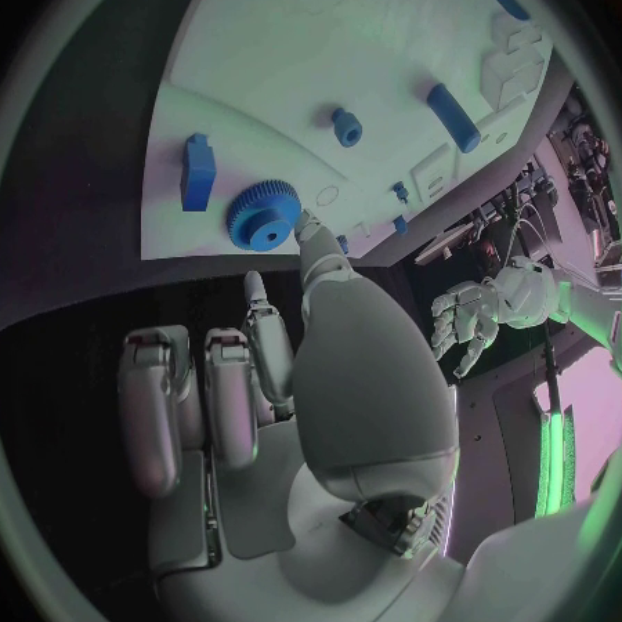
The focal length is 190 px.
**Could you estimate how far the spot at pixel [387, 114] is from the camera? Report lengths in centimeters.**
8.6

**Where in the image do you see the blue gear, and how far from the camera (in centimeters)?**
[263, 214], 12.2 cm

